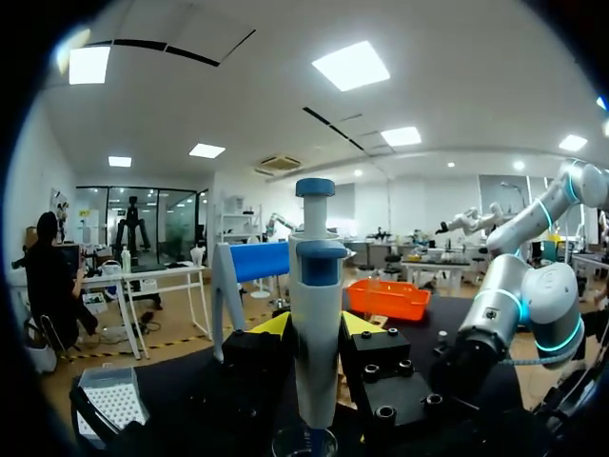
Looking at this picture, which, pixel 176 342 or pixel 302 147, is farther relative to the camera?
pixel 302 147

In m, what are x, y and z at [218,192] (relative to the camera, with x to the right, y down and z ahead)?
(-2.372, -1.126, 4.505)

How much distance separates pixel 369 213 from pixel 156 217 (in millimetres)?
5991

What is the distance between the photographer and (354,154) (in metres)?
3.91

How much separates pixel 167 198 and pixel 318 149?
4.29 metres

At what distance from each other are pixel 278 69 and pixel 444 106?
2060 millimetres

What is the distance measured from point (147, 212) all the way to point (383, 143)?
587.4 centimetres

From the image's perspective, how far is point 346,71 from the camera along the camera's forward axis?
1.44 metres

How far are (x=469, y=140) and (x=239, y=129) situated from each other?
3.92m

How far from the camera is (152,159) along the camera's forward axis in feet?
9.94

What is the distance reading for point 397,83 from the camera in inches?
62.26

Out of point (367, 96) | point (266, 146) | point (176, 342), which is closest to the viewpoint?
point (176, 342)

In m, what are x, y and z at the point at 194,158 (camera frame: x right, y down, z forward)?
(-2.549, -1.699, 3.507)

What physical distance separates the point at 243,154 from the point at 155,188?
296.0cm

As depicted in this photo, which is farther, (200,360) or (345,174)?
(345,174)

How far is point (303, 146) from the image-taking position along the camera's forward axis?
348.5 cm

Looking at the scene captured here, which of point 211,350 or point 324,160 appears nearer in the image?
point 211,350

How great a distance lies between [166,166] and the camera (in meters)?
3.56

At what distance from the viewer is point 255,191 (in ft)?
17.53

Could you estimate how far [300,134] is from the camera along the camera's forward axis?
3023mm

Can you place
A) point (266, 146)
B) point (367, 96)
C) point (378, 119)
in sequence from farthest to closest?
point (266, 146)
point (378, 119)
point (367, 96)

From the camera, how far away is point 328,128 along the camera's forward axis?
9.166 ft

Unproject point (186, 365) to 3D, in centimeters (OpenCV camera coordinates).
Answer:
(-28.7, 28.3, 31.6)
